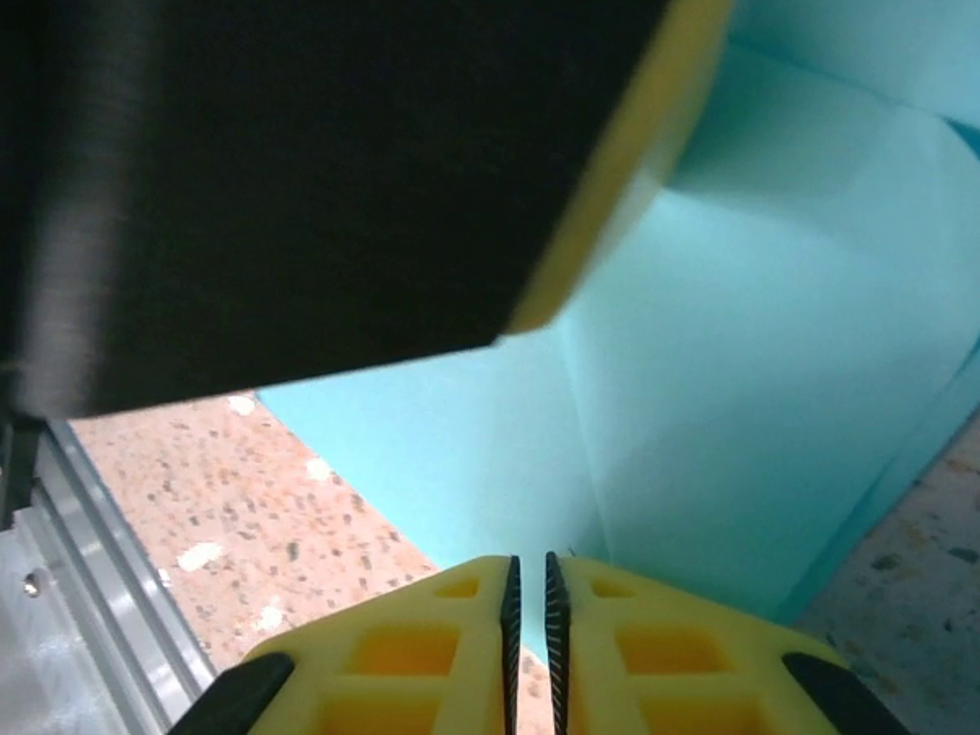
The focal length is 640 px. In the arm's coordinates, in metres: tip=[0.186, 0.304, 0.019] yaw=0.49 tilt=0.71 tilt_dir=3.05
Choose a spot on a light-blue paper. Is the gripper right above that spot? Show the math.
Light-blue paper: at (821, 299)
Where the gripper would land: (576, 559)
Error right in the picture ≈ 0.036 m
Error up in the picture ≈ 0.041 m
Picture right, in the arm's axes = (cos(yaw), sin(yaw)) = (cos(0.49), sin(0.49)) = (0.882, 0.471)
Picture up, in the arm's axes = (-sin(yaw), cos(yaw)) = (-0.471, 0.882)
Move = error right · picture right + error up · picture up = 0.036 · (0.882, 0.471) + 0.041 · (-0.471, 0.882) = (0.012, 0.053) m
New position = tip + move = (0.186, 0.304) + (0.012, 0.053) = (0.198, 0.357) m
Length of the move = √(0.012² + 0.053²) = 0.054 m
Lined up (within 0.02 m)? 0.054 ≥ 0.02, so no
